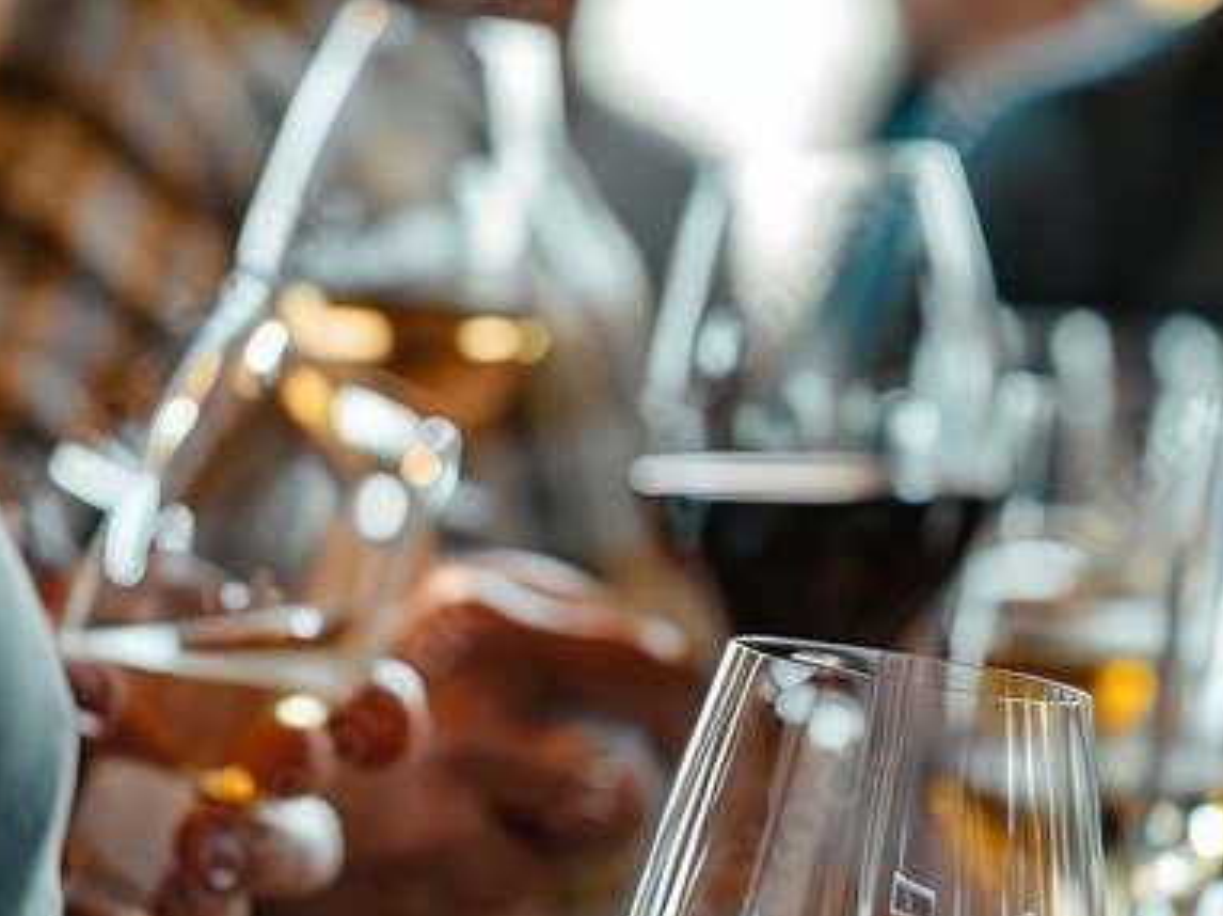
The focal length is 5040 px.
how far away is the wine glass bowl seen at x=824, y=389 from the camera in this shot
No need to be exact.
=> 998 mm
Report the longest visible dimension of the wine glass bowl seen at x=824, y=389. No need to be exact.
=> 95 mm
